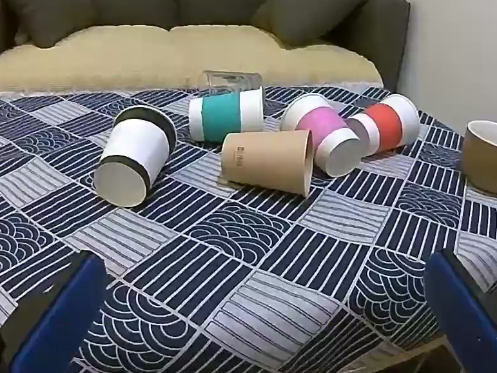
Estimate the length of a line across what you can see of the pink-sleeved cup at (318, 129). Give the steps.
True size ≈ 10.9 cm
Opposite edges: (292, 102), (355, 167)
Size in the image = √((355 - 292)² + (167 - 102)²) = 91 px
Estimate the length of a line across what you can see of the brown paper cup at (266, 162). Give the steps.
True size ≈ 5.5 cm
Opposite edges: (266, 132), (266, 187)
Size in the image = 187 - 132 = 55 px
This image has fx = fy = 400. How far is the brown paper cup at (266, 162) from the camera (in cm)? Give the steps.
Depth = focal length × true size / size in the image = 400 × 5.5 / 55 = 40.0 cm
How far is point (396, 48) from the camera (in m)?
1.15
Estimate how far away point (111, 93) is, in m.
0.64
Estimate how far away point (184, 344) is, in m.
0.24
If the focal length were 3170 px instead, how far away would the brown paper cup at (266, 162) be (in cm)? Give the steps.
Depth = focal length × true size / size in the image = 3170 × 5.5 / 55 = 317.0 cm
